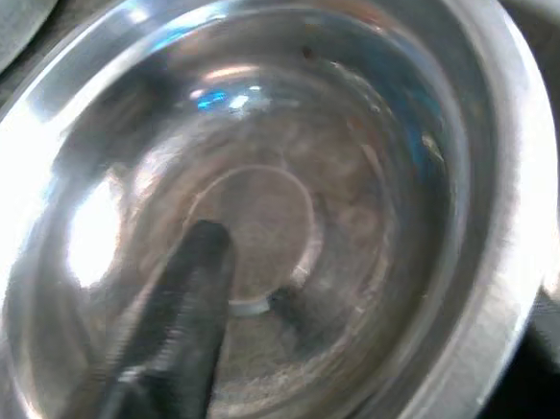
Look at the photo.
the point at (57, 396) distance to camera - 11.1 centimetres
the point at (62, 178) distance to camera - 14.1 centimetres
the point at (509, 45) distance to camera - 7.2 centimetres
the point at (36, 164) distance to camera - 13.7 centimetres
